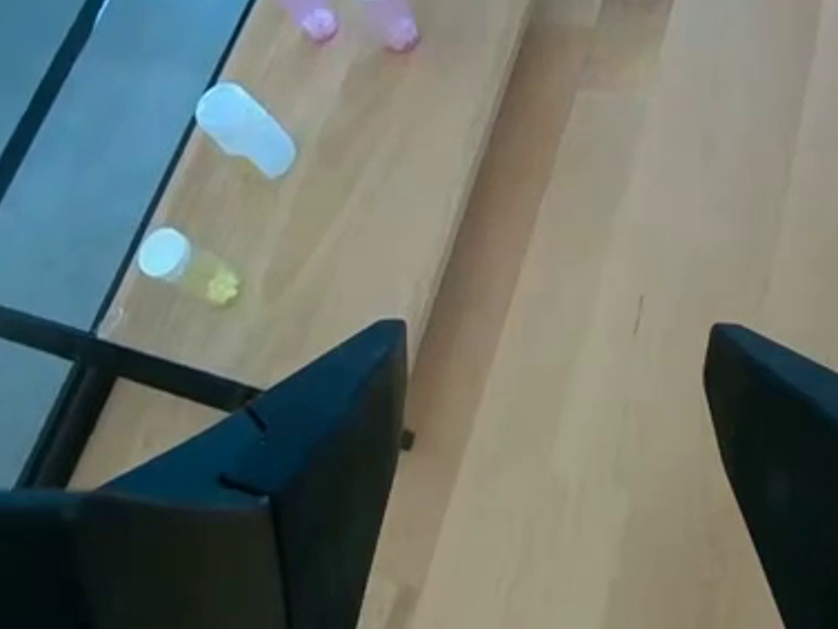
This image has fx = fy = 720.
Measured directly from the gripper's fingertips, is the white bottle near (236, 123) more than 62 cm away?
no
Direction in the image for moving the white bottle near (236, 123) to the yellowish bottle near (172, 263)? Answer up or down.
down
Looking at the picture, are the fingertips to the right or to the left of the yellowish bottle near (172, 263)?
right
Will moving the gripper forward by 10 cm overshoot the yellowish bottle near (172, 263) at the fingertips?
no
